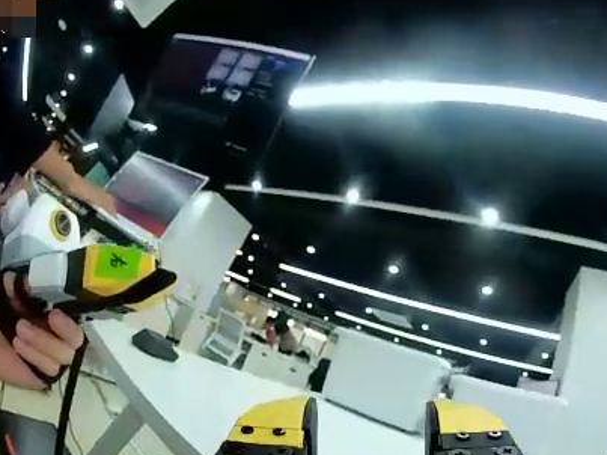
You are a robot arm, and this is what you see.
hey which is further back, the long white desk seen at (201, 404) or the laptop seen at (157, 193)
The laptop
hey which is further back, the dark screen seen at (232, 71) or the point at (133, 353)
The dark screen seen at (232, 71)
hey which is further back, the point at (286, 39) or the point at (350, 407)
The point at (286, 39)
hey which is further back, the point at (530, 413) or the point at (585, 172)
The point at (585, 172)
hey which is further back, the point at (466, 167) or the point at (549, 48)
The point at (466, 167)
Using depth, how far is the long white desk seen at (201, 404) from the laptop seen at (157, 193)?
27.5 in
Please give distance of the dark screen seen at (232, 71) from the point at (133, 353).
33.0 in
